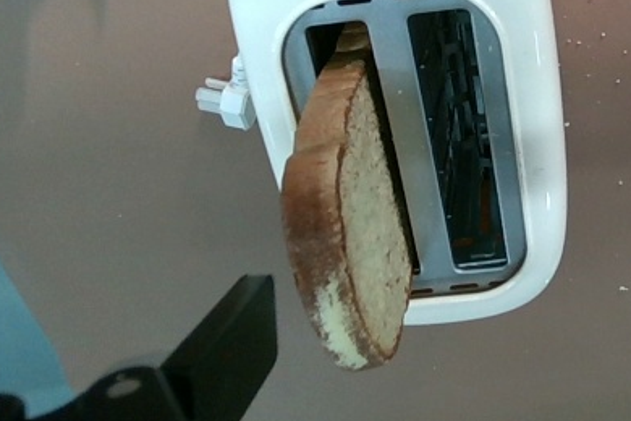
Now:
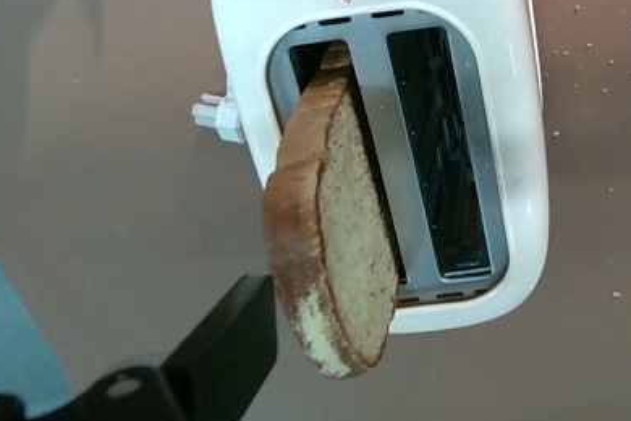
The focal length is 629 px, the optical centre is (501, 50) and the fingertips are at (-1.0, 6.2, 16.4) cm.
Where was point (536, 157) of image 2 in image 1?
[557, 147]
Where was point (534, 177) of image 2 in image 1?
[555, 167]
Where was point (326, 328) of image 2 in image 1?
[344, 318]
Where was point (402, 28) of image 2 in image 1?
[423, 9]
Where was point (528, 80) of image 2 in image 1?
[551, 67]
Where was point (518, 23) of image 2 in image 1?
[543, 7]
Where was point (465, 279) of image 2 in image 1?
[479, 270]
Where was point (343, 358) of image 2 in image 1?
[361, 350]
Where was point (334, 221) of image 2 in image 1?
[353, 207]
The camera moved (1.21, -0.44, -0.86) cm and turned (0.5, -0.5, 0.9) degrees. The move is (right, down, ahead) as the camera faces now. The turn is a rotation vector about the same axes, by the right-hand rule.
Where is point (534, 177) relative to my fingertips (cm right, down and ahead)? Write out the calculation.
Match in image 1: (555, 167)
Lens distortion: small
With the camera's turn undone = (555, 167) rotated by (-0.5, 0.5, -0.9) degrees = (563, 172)
Parallax in x = 563 - 534 = 29 px
Pixels from centre = 563 - 501 = 62 px
Depth = (focal length * move right - pixels from centre * move ahead) / parallax = (629 * 1.21 - 62 * (-0.86)) / 29 = (761.09 - (-53.32)) / 29 = 814.41 / 29 = 28.1 cm
Right of the camera = (x - centre x) * depth / focal length = (534 - 501) * 28.1 / 629 = 1.5 cm
Down from the camera = (y - centre y) * depth / focal length = (177 - 50) * 28.1 / 629 = 5.7 cm
Offset = (right, down, depth) - fingertips = (1.5, 5.7, 28.1) - (-1.0, 6.2, 16.4) = (2.5, -0.5, 11.7) cm
Would the fingertips close on that exact spot? no
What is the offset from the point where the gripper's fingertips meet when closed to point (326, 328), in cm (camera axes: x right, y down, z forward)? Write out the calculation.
Match in image 1: (344, 318)
Lens distortion: small
With the camera's turn undone = (344, 318) rotated by (-0.5, 0.5, -0.9) degrees = (354, 326)
Parallax in x = 354 - 326 = 28 px
Pixels from centre = 354 - 501 = -147 px
Depth = (focal length * move right - pixels from centre * move ahead) / parallax = (629 * 1.21 - (-147) * (-0.86)) / 28 = (761.09 - 126.42) / 28 = 634.67 / 28 = 22.7 cm
Right of the camera = (x - centre x) * depth / focal length = (326 - 501) * 22.7 / 629 = -6.3 cm
Down from the camera = (y - centre y) * depth / focal length = (328 - 50) * 22.7 / 629 = 10.0 cm
Offset = (right, down, depth) - fingertips = (-6.3, 10.0, 22.7) - (-1.0, 6.2, 16.4) = (-5.3, 3.8, 6.3) cm
Would the fingertips close on that exact spot? no
